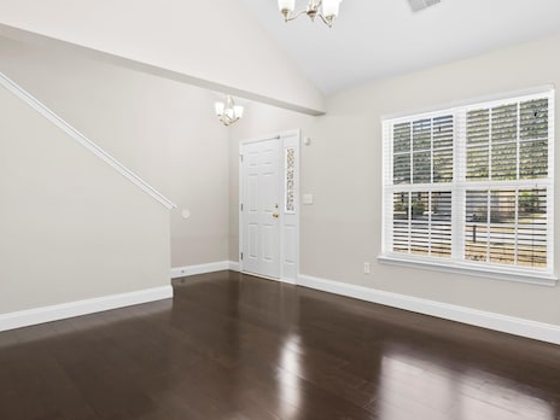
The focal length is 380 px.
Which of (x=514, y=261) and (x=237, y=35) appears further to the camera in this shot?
(x=237, y=35)

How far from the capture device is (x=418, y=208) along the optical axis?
4032mm

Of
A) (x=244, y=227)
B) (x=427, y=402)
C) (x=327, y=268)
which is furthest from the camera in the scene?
(x=244, y=227)

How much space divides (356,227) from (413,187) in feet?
2.99

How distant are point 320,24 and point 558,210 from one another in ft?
9.52

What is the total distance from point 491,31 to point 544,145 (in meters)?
1.12

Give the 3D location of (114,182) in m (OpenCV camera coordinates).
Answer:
(-1.86, -0.31, 4.47)

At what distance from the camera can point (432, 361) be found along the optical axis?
110 inches

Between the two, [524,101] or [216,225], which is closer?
[524,101]

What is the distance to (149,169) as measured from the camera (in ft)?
19.3

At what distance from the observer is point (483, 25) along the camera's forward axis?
3138 mm

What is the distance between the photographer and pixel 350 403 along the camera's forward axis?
224 centimetres

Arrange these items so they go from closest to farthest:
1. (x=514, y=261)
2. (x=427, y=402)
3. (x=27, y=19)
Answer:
(x=427, y=402), (x=27, y=19), (x=514, y=261)

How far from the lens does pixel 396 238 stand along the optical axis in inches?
168

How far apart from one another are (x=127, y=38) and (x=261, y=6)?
150 cm

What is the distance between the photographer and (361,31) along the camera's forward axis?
3759mm

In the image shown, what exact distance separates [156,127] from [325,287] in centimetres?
351

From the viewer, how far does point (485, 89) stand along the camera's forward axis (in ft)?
11.2

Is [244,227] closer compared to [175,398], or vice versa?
[175,398]

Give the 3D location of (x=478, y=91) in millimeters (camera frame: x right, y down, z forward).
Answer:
(1930, -1156, 3450)

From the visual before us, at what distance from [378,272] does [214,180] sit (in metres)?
3.44

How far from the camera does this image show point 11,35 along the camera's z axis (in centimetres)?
290

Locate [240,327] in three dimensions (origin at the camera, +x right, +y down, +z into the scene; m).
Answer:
(-0.36, 1.13, 3.70)
